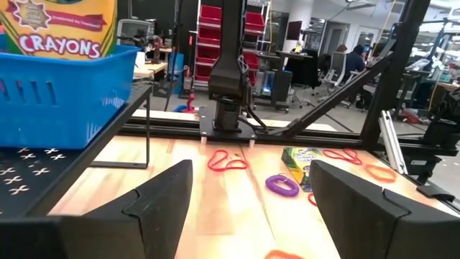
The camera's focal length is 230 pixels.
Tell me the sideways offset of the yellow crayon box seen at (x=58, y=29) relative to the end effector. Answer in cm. 15.5 left
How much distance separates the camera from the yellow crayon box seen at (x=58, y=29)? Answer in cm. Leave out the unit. 19.2
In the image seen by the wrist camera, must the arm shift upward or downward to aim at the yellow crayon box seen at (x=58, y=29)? up
